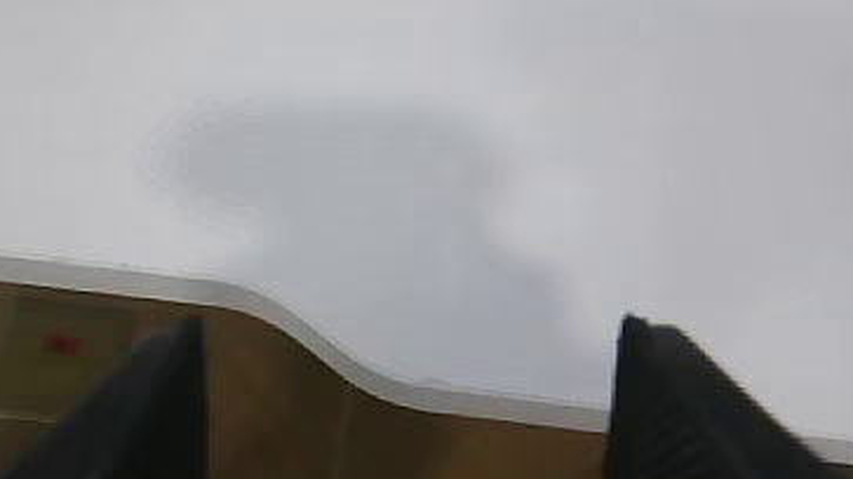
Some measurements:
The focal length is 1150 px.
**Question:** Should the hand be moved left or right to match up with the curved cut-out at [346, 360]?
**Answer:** left

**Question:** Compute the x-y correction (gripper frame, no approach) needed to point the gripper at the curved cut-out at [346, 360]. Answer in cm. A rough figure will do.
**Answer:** left by 1cm, down by 11cm

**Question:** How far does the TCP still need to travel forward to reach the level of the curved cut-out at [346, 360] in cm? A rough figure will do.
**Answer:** about 18cm

